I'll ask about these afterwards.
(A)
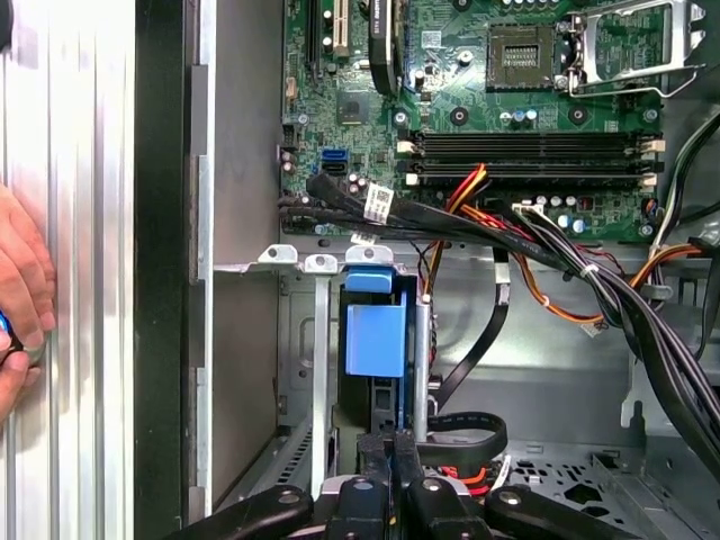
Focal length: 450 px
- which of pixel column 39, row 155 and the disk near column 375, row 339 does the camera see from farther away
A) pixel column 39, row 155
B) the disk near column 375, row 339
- A) pixel column 39, row 155
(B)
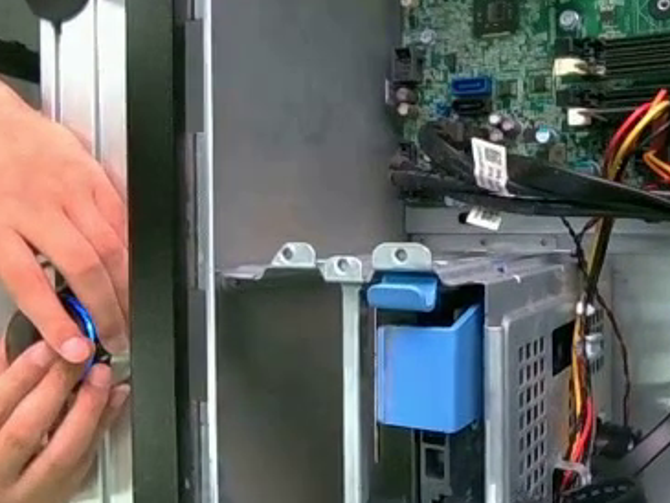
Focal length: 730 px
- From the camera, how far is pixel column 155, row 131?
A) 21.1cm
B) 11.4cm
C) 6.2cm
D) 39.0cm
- A) 21.1cm
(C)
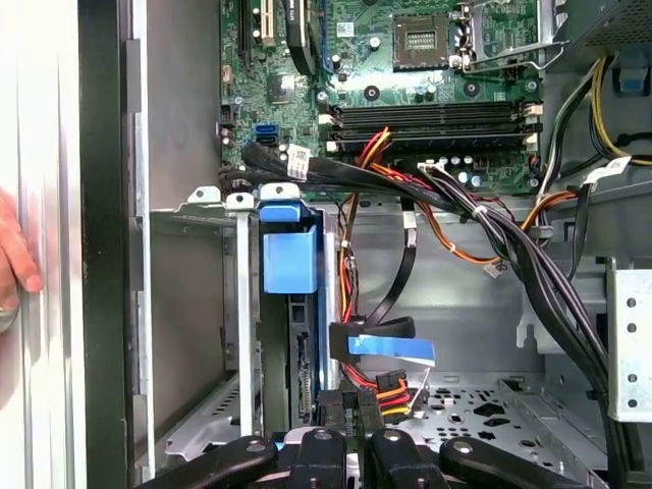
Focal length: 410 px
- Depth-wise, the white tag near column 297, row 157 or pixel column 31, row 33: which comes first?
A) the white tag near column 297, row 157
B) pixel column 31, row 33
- A) the white tag near column 297, row 157
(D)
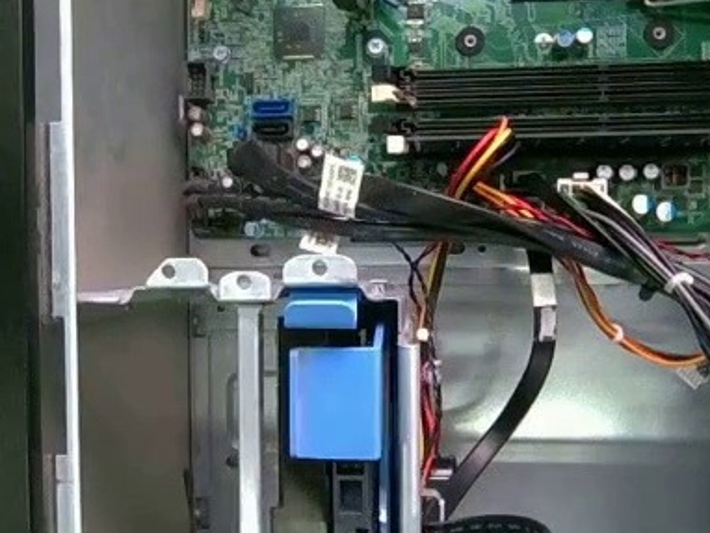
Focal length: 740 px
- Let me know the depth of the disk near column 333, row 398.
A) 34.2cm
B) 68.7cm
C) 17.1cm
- C) 17.1cm
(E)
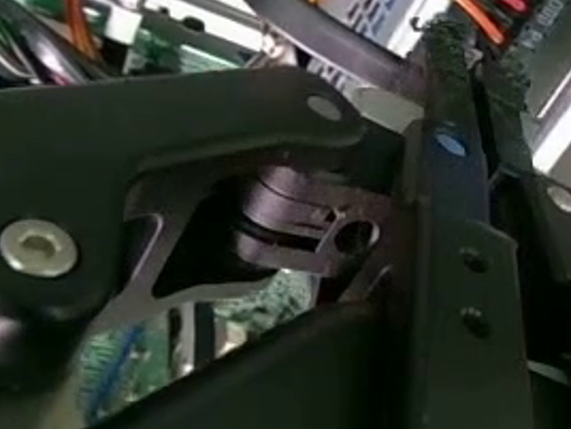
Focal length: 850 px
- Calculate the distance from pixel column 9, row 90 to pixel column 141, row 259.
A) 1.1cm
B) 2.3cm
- B) 2.3cm
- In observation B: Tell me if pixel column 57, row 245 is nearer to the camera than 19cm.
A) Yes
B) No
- B) No
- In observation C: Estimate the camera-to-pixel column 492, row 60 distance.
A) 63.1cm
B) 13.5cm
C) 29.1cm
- C) 29.1cm
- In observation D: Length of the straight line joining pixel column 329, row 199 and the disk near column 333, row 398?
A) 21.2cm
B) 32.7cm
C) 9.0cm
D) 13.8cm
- C) 9.0cm
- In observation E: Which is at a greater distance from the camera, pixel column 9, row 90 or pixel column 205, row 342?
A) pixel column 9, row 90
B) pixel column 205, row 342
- B) pixel column 205, row 342
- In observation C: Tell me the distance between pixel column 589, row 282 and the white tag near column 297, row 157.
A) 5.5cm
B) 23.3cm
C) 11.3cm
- B) 23.3cm
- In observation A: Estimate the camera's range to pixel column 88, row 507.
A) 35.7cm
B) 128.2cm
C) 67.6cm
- A) 35.7cm
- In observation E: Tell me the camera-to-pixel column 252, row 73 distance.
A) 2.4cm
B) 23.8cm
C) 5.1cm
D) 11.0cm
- D) 11.0cm
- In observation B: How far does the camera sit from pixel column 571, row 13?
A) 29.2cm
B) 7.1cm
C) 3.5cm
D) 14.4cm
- A) 29.2cm
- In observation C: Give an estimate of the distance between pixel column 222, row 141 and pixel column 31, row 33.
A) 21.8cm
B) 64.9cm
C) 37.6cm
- A) 21.8cm
